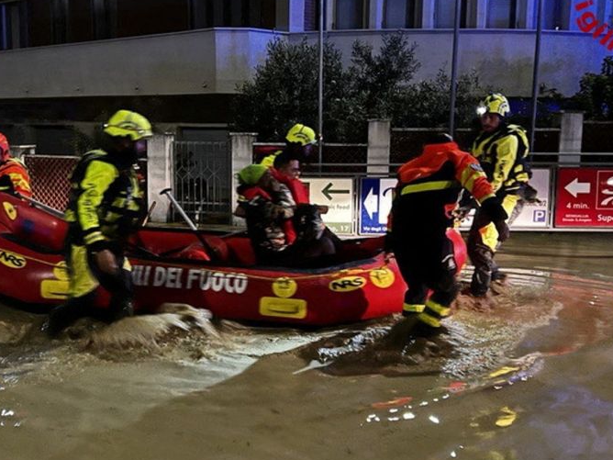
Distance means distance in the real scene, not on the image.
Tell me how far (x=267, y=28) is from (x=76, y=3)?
695 centimetres

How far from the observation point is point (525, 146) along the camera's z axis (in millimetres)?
7907

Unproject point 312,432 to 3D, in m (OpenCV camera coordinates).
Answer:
(0.03, 1.13, 4.66)

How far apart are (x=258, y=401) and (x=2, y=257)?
3.15m

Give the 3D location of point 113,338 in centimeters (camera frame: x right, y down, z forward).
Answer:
(-141, 79, 603)

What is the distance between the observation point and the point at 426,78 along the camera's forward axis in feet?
55.1

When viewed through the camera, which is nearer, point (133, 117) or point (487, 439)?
point (487, 439)

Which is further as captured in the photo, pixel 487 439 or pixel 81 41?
pixel 81 41

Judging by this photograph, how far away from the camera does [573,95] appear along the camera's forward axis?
17245mm

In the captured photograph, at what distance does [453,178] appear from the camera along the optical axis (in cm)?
608

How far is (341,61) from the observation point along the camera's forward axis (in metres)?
17.0

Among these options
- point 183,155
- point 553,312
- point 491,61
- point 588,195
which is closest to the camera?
point 553,312

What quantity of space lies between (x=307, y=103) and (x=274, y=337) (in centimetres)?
920

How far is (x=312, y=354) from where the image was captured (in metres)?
6.08

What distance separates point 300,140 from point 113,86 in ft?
43.0

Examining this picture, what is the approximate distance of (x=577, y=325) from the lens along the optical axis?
282 inches

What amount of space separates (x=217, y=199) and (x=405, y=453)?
9.20 m

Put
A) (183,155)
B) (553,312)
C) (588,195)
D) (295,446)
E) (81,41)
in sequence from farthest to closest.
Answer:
(81,41) → (183,155) → (588,195) → (553,312) → (295,446)

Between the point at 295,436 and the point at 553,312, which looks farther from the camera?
the point at 553,312

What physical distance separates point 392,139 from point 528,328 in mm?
7076

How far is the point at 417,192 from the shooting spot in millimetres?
6171

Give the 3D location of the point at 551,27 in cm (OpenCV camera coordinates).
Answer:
(500, -414, 1777)

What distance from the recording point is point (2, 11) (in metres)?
24.5
